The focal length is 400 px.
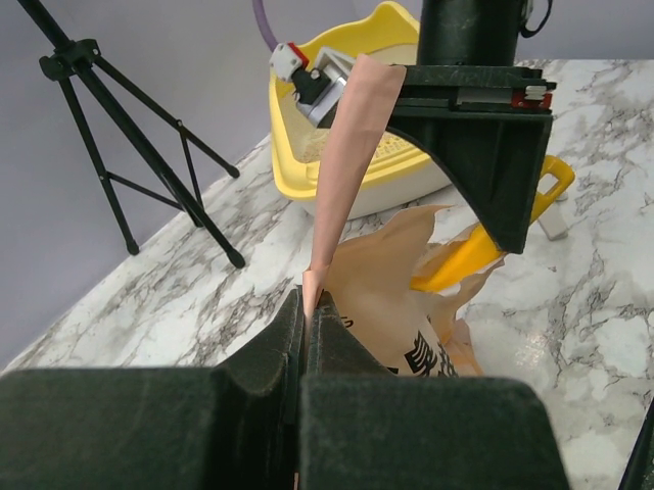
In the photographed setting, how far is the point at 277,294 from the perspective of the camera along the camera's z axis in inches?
20.24

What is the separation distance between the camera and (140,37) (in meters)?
0.61

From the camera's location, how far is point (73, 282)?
2.128ft

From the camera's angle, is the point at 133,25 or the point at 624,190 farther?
the point at 133,25

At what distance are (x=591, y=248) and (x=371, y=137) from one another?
15.17 inches

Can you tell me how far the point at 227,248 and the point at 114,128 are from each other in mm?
262

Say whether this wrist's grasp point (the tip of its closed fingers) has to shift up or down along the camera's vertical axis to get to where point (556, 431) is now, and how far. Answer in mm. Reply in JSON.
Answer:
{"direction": "down", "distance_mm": 125}

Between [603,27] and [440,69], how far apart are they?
605 millimetres

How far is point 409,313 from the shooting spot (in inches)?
7.36

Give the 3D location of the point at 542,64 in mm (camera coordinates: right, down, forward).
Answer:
(354, -309, 660)

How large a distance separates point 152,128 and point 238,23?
0.814 ft

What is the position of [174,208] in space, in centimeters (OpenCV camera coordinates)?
(-28.2, -7.5, 72.4)

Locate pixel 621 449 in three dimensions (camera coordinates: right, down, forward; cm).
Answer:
(21.6, 14.8, 29.3)

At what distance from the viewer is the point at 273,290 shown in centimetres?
52.1

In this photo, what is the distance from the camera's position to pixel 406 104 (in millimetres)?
224

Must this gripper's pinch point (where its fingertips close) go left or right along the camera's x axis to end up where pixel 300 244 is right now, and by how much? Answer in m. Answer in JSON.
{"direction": "left", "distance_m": 0.034}

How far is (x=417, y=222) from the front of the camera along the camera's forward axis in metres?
0.19

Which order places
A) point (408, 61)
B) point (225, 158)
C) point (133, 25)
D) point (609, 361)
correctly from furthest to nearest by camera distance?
point (225, 158) > point (408, 61) > point (133, 25) > point (609, 361)

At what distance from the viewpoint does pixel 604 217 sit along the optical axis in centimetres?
42.7

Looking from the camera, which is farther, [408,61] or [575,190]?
[408,61]

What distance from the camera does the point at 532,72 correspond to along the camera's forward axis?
0.663ft

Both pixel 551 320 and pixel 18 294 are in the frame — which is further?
pixel 18 294

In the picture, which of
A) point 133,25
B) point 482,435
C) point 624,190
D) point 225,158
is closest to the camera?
point 482,435

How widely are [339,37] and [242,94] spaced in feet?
0.69

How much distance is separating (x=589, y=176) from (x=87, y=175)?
701mm

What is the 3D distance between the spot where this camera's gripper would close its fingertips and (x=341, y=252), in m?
0.02

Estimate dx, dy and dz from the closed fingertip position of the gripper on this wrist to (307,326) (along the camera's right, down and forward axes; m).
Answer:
(0.000, 0.002, -0.039)
